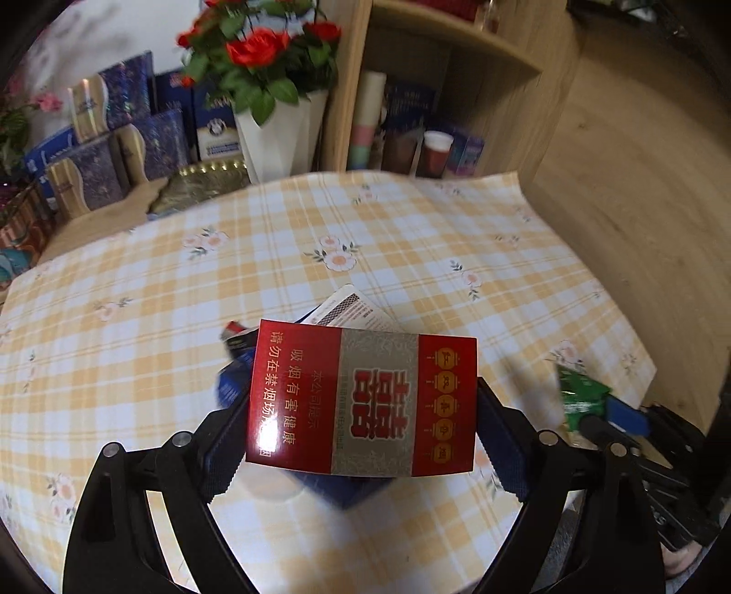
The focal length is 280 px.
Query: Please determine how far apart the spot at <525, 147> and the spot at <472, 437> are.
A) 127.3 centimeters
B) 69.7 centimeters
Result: B)
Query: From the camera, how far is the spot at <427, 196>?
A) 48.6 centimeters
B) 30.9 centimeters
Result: A)
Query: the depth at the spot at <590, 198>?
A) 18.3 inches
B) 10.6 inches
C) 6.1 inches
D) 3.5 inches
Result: A)
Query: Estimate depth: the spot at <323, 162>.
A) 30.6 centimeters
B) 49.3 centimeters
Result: B)
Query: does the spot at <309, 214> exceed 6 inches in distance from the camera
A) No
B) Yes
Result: B)
